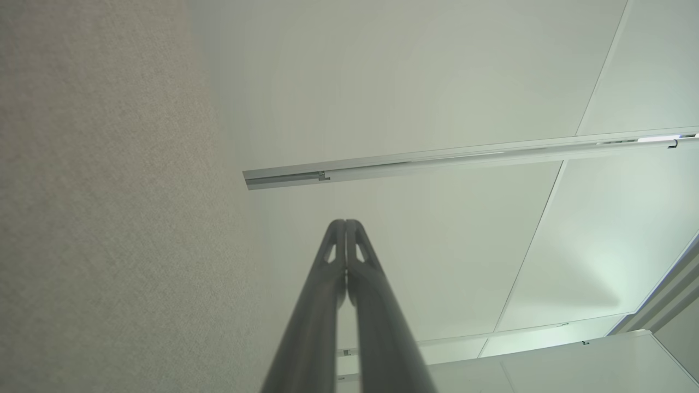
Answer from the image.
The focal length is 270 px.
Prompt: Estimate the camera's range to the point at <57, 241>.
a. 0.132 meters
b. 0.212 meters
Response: a

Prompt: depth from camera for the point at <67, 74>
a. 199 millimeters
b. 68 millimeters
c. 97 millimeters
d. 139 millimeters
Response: d

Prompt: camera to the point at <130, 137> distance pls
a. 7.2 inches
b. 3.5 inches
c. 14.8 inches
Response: a

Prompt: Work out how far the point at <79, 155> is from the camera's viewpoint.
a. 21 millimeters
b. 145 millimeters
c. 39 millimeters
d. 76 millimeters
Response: b

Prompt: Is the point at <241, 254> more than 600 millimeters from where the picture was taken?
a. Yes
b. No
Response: b

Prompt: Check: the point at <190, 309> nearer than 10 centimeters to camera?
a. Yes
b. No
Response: b

